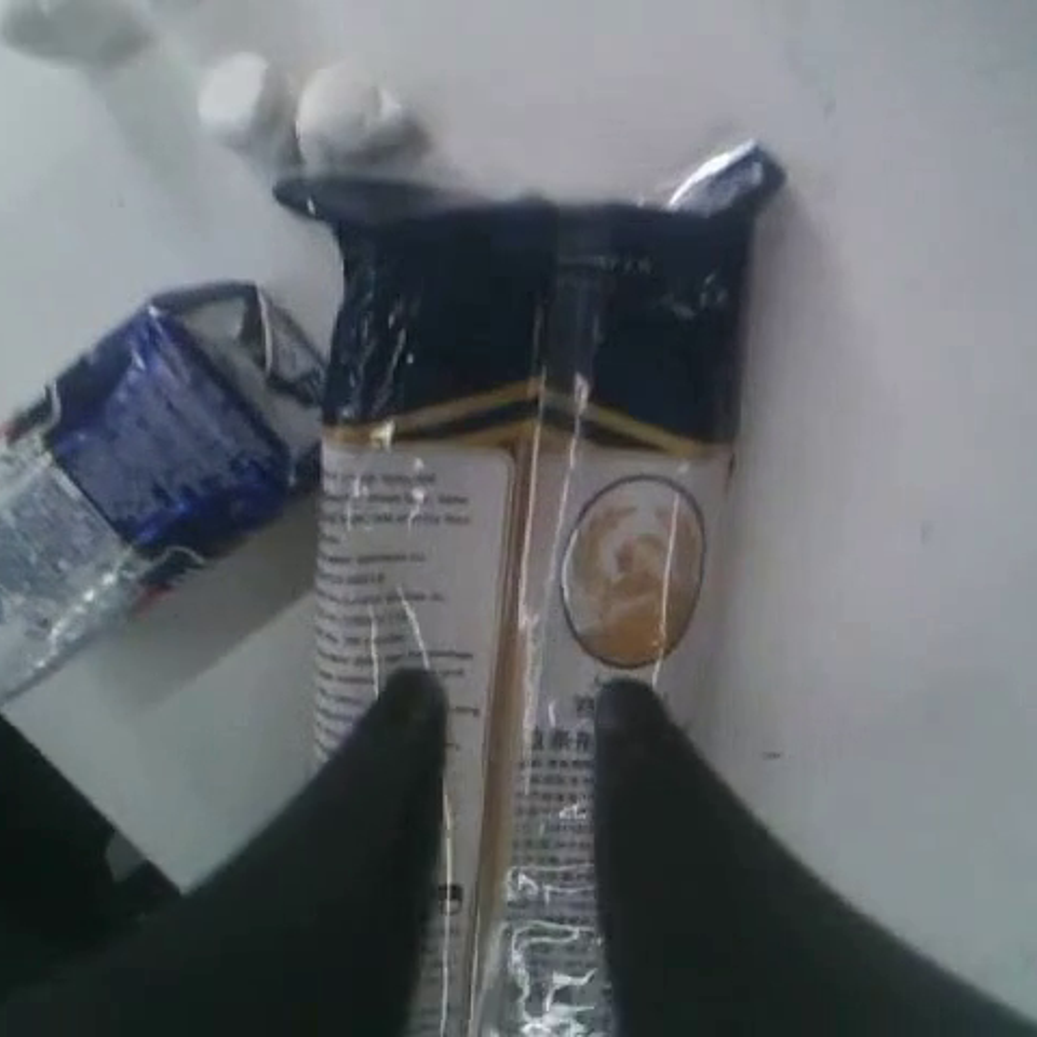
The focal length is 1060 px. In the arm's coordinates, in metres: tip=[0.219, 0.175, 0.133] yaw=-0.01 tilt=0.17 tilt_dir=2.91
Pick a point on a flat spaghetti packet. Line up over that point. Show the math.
Flat spaghetti packet: at (528, 521)
Spot straight below the gripper: (592, 491)
Offset right in the picture ≈ -0.012 m
Offset up in the picture ≈ -0.006 m
Picture right, in the arm's axes = (cos(yaw), sin(yaw)) = (cos(-0.01), sin(-0.01)) = (1.000, -0.010)
Picture up, in the arm's axes = (-sin(yaw), cos(yaw)) = (0.010, 1.000)
Move = offset right * picture right + offset up * picture up = -0.012 * (1.000, -0.010) + (-0.006) * (0.010, 1.000) = (-0.012, -0.006) m
Target = tip + move = (0.219, 0.175) + (-0.012, -0.006) = (0.207, 0.169) m
Distance to move = sqrt((-0.012)^2 + (-0.006)^2) = 0.013 m
Lined up already (within 0.02 m)? 0.013 < 0.02, so yes
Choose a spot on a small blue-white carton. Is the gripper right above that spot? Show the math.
Small blue-white carton: at (104, 489)
Spot straight below the gripper: (592, 491)
Offset right in the picture ≈ -0.089 m
Offset up in the picture ≈ 0.000 m
Picture right, in the arm's axes = (cos(yaw), sin(yaw)) = (cos(-0.01), sin(-0.01)) = (1.000, -0.010)
Picture up, in the arm's axes = (-sin(yaw), cos(yaw)) = (0.010, 1.000)
Move = offset right * picture right + offset up * picture up = -0.089 * (1.000, -0.010) + 0.000 * (0.010, 1.000) = (-0.089, 0.001) m
Target = tip + move = (0.219, 0.175) + (-0.089, 0.001) = (0.130, 0.176) m
Distance to move = sqrt((-0.089)^2 + 0.001^2) = 0.089 m
Lined up (within 0.02 m)? 0.089 >= 0.02, so no
